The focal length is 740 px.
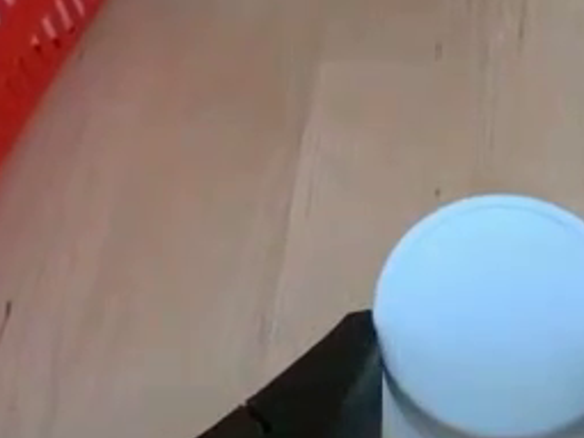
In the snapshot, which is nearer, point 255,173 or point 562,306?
point 562,306

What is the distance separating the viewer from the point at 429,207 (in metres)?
0.189

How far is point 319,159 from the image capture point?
20.2 centimetres

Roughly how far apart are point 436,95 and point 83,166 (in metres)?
0.100

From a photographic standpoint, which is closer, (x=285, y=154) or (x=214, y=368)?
(x=214, y=368)

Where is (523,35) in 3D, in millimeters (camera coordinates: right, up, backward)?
(68, 54, -209)

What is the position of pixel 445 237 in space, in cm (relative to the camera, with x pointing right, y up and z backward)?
(2.3, -0.3, -10.8)

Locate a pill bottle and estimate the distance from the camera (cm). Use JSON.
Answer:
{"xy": [500, 352], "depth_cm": 9.8}

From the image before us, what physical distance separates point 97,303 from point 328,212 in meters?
0.062

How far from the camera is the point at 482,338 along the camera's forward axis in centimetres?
10.0

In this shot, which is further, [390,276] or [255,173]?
[255,173]

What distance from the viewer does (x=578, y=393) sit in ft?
0.308

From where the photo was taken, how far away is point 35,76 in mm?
224

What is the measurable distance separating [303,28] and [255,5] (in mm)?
19

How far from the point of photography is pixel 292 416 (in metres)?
0.073

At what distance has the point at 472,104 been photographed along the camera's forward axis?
202mm

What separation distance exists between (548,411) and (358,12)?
15.9 centimetres

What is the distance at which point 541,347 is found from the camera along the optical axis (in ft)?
0.320
